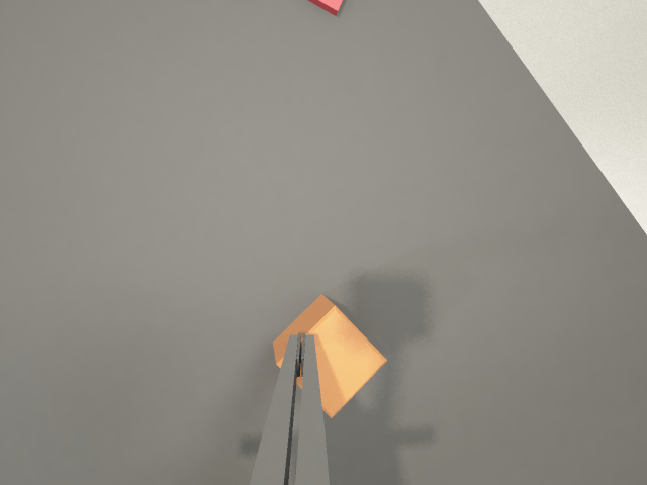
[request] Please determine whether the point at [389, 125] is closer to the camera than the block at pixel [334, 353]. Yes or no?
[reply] no
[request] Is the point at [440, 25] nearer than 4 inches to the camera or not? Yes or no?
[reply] no
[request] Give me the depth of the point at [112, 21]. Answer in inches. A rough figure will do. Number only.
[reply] 8
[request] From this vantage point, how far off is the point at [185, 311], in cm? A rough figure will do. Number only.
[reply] 21
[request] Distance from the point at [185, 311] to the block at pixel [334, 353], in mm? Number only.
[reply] 87
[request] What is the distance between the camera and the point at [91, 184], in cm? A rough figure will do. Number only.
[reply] 20
